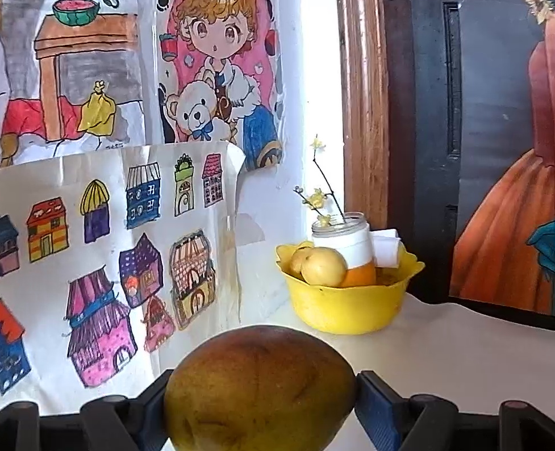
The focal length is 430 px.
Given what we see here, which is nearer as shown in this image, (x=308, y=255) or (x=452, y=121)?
(x=308, y=255)

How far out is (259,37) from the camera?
1.847ft

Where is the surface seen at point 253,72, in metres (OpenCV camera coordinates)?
(-0.033, -0.215, 0.562)

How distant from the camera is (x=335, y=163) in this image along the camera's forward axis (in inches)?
27.68

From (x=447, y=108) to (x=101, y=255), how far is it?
28.24 inches

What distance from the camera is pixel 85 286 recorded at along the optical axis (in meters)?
0.354

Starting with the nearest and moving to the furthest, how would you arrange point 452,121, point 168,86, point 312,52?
1. point 168,86
2. point 312,52
3. point 452,121

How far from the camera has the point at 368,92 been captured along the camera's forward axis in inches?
25.26

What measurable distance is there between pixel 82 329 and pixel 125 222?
109 mm

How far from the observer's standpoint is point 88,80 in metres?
0.338

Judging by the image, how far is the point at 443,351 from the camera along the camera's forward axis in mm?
538

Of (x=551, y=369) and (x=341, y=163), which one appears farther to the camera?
(x=341, y=163)

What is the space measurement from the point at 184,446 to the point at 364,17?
66.4 cm

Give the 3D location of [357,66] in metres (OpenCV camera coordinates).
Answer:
(0.128, -0.258, 0.638)

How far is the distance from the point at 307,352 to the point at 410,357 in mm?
473

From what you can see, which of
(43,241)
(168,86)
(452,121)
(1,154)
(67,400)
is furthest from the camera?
(452,121)

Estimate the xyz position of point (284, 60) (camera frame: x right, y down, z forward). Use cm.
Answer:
(1.1, -26.1, 62.9)

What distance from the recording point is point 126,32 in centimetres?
36.8

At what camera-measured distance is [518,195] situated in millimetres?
760

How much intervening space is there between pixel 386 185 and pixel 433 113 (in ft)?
0.851

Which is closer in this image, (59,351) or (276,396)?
(276,396)

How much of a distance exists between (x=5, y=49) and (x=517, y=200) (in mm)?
865

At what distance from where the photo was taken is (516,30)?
0.674 metres
